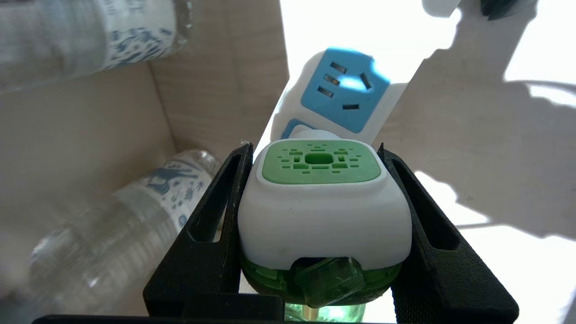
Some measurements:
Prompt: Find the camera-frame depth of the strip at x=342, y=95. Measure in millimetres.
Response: Depth: 130 millimetres.

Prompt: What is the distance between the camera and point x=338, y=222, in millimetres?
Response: Point x=338, y=222 sits about 71 millimetres away.

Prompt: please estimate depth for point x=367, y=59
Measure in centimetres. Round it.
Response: Roughly 12 centimetres from the viewpoint.

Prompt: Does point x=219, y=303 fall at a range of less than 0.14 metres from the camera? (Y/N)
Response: Y

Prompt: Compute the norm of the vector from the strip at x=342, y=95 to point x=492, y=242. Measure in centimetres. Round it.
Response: Around 16 centimetres.

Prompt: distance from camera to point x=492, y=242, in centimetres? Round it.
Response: About 21 centimetres.

